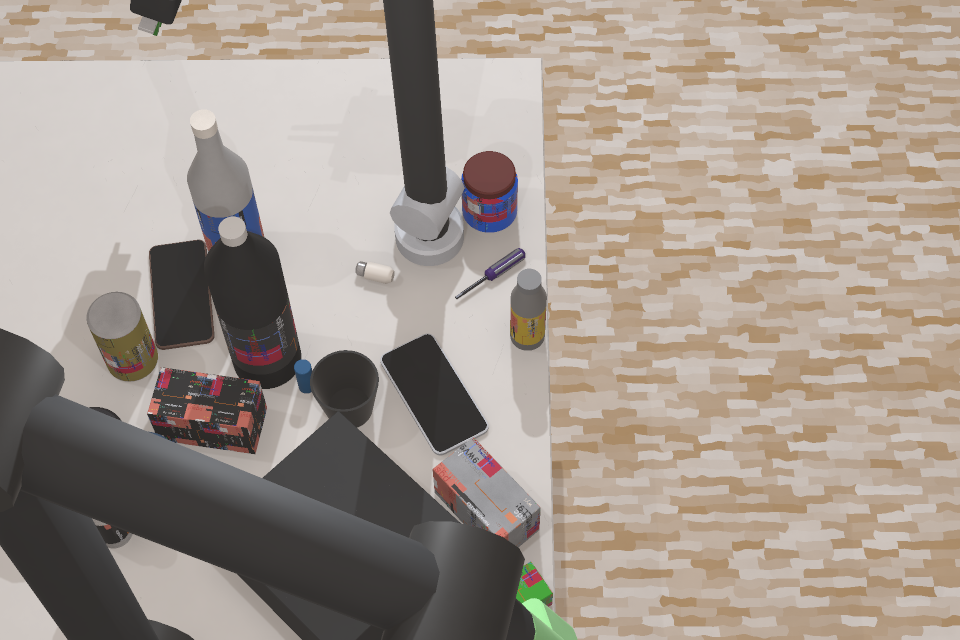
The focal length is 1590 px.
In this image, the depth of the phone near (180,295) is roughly 6.8 feet.
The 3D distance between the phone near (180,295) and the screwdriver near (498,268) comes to 1.4 feet.
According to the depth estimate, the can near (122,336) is 6.3 feet from the camera.
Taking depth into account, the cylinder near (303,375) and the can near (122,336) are 0.7 feet apart.
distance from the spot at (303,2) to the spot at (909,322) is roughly 4.5 feet
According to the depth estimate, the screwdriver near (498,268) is 6.8 feet from the camera.
